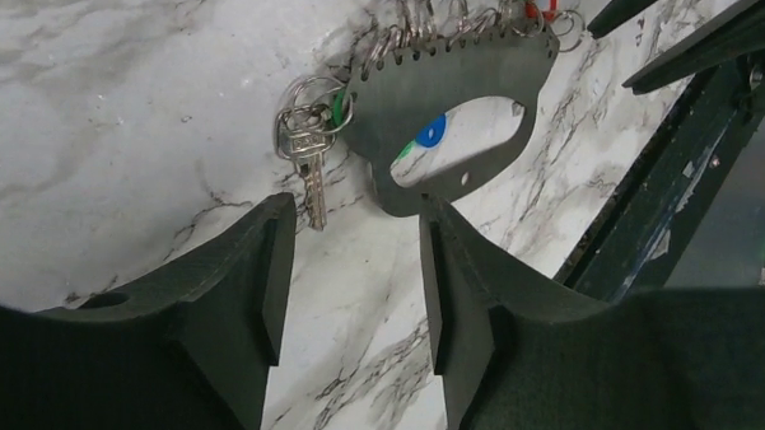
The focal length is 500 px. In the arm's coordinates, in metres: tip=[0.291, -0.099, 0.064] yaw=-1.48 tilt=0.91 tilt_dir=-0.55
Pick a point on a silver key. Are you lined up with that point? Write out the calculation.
Silver key: pixel (306, 158)
Where the gripper would land if lowered straight down: (275, 173)
Error right in the image: about 0.012 m
Error up in the image: about 0.004 m
Image right, in the arm's axes = (cos(yaw), sin(yaw)) = (cos(-1.48), sin(-1.48)) = (0.091, -0.996)
Image up, in the arm's axes = (-sin(yaw), cos(yaw)) = (0.996, 0.091)
Move = error right * image right + error up * image up = 0.012 * (0.091, -0.996) + 0.004 * (0.996, 0.091) = (0.005, -0.012) m
Target = tip + move = (0.291, -0.099) + (0.005, -0.012) = (0.296, -0.111) m
Length of the move = sqrt(0.005^2 + (-0.012)^2) = 0.013 m
Lined up (within 0.02 m)? 0.013 < 0.02, so yes
